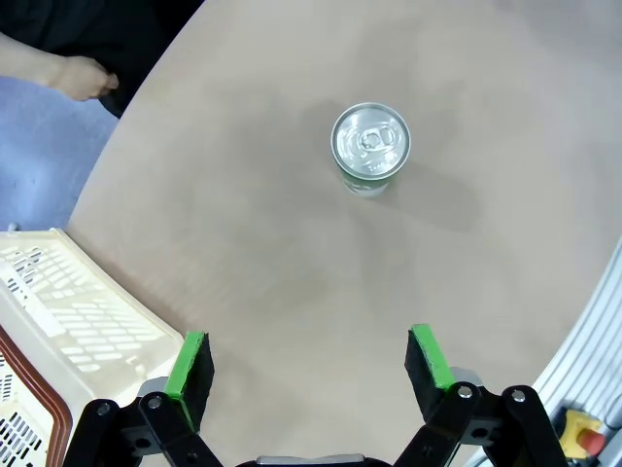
[request] I'd like to know the distance between the green can seen at (x=370, y=145) and the spot at (x=375, y=389). In inches, please. Just the number.
[reply] 10.3
[request] 5 inches — is the green can seen at (x=370, y=145) closer than that to the camera? (yes/no)
[reply] No
[request] I'm trying to figure out how much farther back the spot at (x=26, y=100) is than the spot at (x=408, y=304). Any idea, in inches? Just the number.
[reply] 43.3
[request] Distance of the spot at (x=37, y=211) from camera < 30 inches? (yes/no)
[reply] No
[request] Would the spot at (x=38, y=371) be more than 4 inches from the camera in this shot? (yes/no)
[reply] Yes
[request] depth of the spot at (x=436, y=62)
In inches, please. Just the number.
[reply] 13.2
